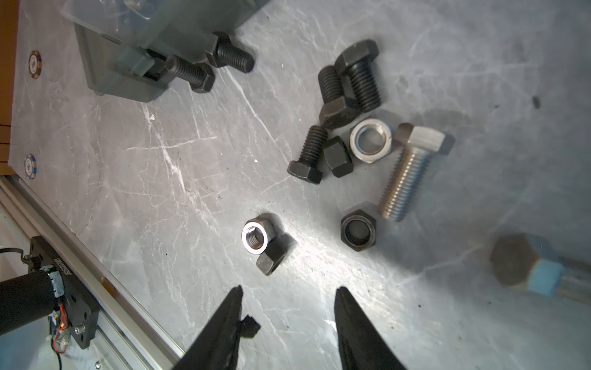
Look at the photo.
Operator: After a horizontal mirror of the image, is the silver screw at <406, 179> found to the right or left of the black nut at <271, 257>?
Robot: Left.
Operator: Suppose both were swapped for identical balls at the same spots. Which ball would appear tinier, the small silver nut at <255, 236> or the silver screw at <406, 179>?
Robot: The small silver nut.
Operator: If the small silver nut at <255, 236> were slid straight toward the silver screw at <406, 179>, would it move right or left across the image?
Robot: Right.
